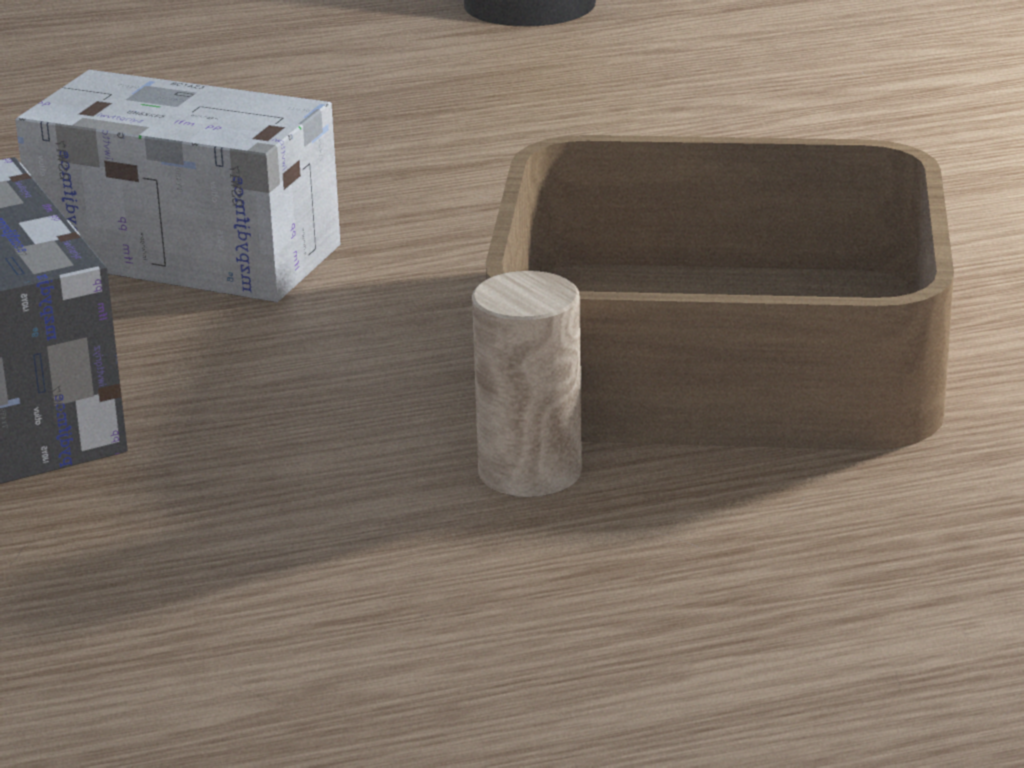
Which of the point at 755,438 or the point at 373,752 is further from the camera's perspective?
the point at 755,438

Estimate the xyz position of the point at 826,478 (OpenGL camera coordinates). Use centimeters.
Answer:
(12.0, -3.6, -94.6)

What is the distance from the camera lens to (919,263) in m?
1.067

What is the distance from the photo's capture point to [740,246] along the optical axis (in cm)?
109.8

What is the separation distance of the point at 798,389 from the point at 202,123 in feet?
0.996

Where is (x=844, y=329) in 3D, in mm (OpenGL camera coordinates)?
(126, 21, -940)

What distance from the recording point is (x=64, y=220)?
0.975 metres

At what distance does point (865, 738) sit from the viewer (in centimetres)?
80.1

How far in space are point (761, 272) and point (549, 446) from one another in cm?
20.8

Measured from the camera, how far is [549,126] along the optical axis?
1.260 m

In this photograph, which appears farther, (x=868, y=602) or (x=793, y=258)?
(x=793, y=258)

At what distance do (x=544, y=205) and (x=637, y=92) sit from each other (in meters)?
0.228

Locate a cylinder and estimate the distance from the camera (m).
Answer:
[527, 383], 0.914 m

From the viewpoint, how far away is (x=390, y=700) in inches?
32.50

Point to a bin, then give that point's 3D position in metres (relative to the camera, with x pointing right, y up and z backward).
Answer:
(743,246), at (0.103, 0.061, -1.098)

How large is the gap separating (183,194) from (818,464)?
1.026 ft

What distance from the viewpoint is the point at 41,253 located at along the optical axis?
948 millimetres

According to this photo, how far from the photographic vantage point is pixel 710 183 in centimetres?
108.5

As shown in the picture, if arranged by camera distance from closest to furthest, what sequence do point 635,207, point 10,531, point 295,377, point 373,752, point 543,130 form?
point 373,752
point 10,531
point 295,377
point 635,207
point 543,130
